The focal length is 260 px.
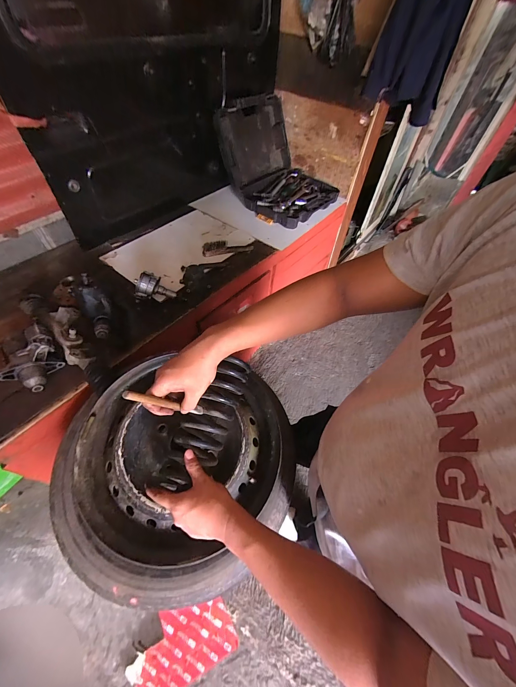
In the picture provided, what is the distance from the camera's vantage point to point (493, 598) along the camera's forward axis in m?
0.150

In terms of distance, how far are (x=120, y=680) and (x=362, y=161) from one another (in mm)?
2295

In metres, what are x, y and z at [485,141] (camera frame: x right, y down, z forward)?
(1.498, -1.330, 1.709)

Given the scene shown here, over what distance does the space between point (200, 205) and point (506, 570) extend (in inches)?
56.41

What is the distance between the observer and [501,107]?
154.3 centimetres

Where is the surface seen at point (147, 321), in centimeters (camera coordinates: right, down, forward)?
(-37.6, -7.4, 88.6)

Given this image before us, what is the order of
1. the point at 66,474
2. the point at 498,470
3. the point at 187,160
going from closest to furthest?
the point at 498,470 < the point at 66,474 < the point at 187,160

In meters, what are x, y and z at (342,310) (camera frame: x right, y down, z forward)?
(0.126, -0.049, 0.388)

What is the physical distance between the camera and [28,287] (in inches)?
35.36

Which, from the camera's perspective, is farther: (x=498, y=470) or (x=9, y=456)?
(x=9, y=456)

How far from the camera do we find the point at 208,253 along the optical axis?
3.368 feet

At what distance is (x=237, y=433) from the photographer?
1.772 feet

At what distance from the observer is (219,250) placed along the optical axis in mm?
1033

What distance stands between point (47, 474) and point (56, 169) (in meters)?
0.924

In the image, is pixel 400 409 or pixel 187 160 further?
pixel 187 160

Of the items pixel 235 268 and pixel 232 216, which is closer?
pixel 235 268

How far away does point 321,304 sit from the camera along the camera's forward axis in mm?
381

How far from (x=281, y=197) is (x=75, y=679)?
2.010m

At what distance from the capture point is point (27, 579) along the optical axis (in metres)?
1.017

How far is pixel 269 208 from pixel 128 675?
1.856m

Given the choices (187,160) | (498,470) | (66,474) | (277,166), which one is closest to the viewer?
(498,470)

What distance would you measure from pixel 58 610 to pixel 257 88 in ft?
7.512

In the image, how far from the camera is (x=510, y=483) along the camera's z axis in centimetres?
15.8
